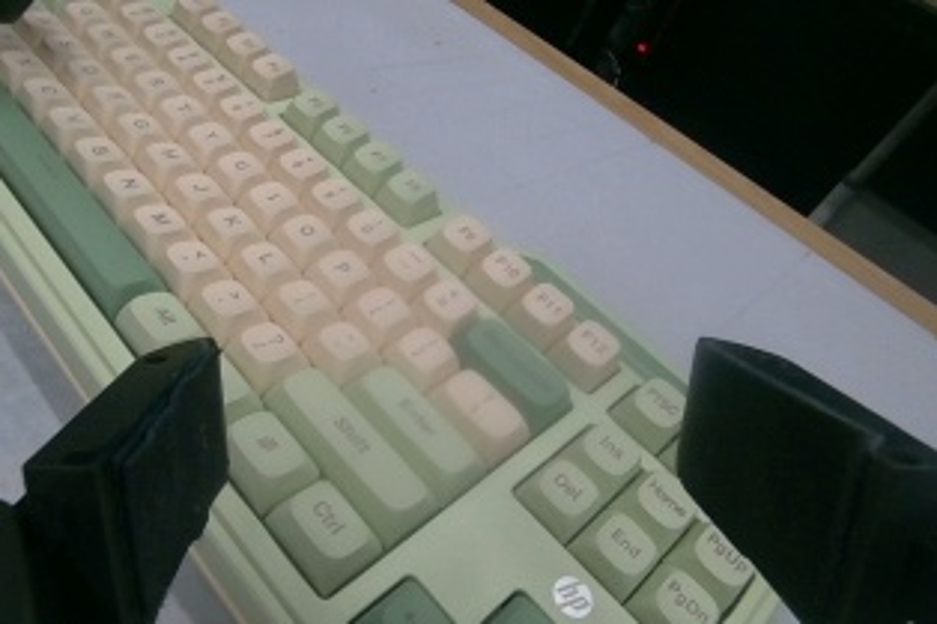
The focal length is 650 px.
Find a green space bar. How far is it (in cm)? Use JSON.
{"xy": [105, 261], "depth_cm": 17.9}
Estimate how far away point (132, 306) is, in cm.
17.1
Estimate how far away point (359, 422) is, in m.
0.165
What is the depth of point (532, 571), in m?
0.157
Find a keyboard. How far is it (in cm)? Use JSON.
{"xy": [467, 559], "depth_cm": 15.5}
